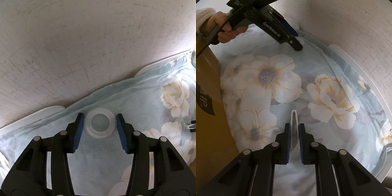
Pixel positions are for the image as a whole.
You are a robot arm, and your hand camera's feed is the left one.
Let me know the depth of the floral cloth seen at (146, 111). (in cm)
Close to 12.0 centimetres.
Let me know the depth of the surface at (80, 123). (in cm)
Close to 10.2 centimetres.
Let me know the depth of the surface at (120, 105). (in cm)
Close to 12.7 centimetres.
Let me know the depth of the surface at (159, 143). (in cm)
Close to 6.2 centimetres.
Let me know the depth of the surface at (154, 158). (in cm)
Close to 5.7 centimetres.
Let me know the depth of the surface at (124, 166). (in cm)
Close to 9.3 centimetres.
